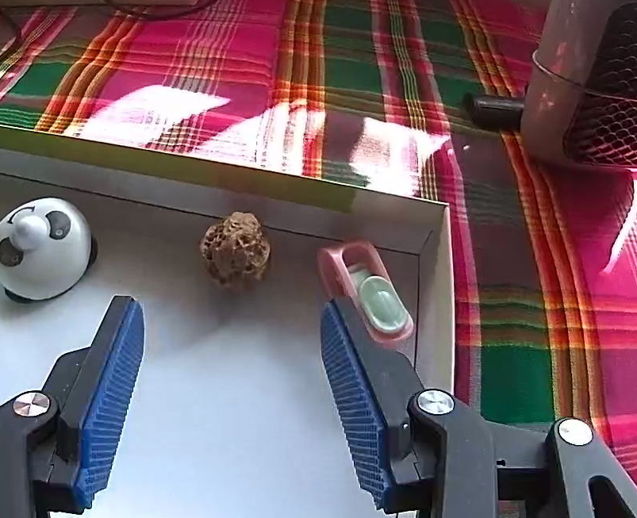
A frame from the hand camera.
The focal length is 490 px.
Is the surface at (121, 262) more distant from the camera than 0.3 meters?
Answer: No
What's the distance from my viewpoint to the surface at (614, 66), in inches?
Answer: 7.8 inches
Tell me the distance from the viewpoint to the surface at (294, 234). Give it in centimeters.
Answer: 20.7 centimeters
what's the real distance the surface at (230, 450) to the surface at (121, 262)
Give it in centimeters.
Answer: 8.9 centimeters
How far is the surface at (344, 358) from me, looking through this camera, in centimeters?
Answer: 10.1 centimeters
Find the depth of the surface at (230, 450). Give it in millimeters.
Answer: 159 millimeters
